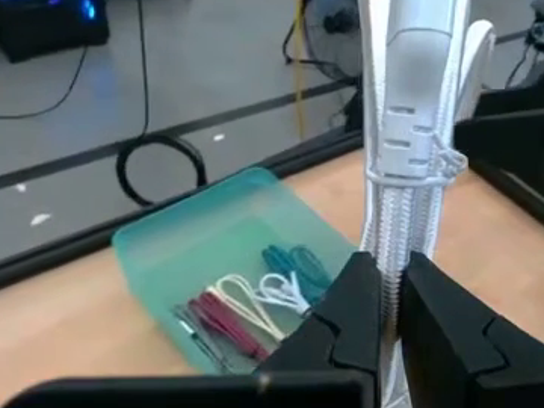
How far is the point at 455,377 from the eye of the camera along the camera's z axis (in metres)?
0.062

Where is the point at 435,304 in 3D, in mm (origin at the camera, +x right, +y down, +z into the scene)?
(26, 16, 76)

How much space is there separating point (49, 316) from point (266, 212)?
9.68 inches

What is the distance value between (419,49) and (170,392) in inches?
2.85

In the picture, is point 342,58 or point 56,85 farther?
point 342,58

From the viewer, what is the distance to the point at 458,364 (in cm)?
6.0

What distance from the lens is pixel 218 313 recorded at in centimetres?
48.9

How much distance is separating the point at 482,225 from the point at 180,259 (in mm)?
392

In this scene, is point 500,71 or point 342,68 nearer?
point 342,68

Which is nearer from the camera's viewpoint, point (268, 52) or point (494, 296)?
point (494, 296)

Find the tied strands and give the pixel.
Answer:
(404, 234)

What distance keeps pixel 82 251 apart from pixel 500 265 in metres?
0.484

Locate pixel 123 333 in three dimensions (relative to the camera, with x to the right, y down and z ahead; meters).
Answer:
(-0.136, 0.120, 0.484)

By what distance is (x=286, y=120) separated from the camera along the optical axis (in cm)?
226.3

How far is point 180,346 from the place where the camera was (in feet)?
1.558

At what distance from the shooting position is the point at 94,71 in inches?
93.45

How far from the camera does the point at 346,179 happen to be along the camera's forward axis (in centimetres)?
67.5

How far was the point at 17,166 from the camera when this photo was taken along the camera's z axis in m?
1.879
